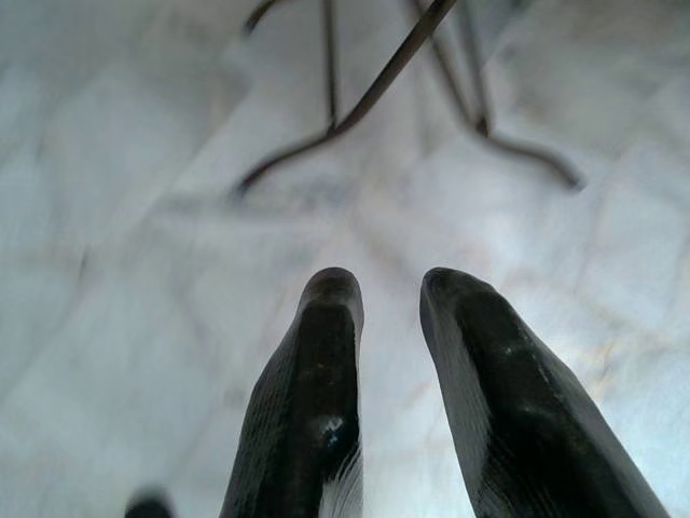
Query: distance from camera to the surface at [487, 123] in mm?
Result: 753 millimetres
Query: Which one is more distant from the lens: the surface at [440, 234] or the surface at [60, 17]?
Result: the surface at [60, 17]
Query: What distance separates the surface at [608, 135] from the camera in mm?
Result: 876 millimetres
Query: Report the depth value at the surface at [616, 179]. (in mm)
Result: 852 millimetres
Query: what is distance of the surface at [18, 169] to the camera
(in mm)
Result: 891 millimetres
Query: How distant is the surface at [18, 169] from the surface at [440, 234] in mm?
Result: 872 millimetres
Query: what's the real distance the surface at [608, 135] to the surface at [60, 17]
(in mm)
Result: 1271 millimetres
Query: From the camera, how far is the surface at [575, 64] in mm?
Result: 936 millimetres
